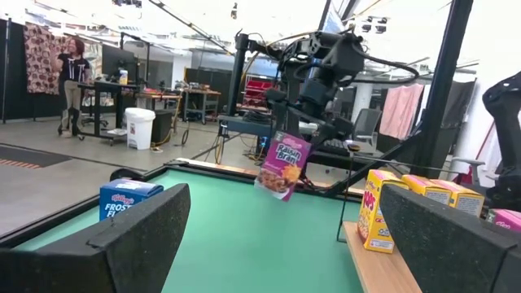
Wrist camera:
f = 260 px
For the yellow cereal box @ column 373, row 231 to come late in a sideways sweep across the picture, which side should the sweep start on, left or right?
left
If this photo were rotated 360 degrees, which side would the yellow cereal box @ column 373, row 231 be on, left or right?
right
